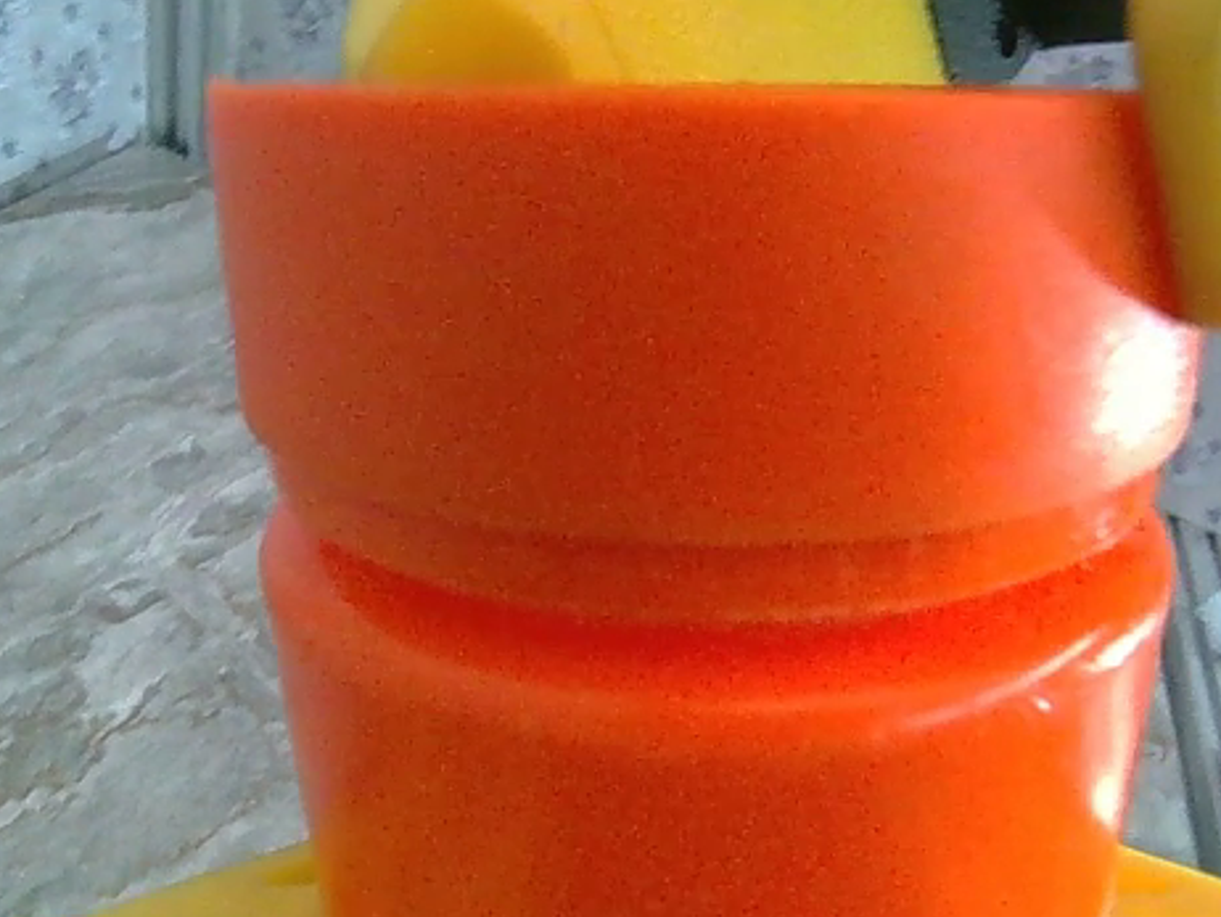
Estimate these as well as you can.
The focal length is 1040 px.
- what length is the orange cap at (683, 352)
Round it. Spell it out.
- five centimetres
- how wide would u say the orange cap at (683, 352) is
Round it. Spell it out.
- two centimetres
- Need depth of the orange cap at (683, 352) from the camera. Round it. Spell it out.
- four centimetres
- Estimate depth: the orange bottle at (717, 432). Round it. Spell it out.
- four centimetres
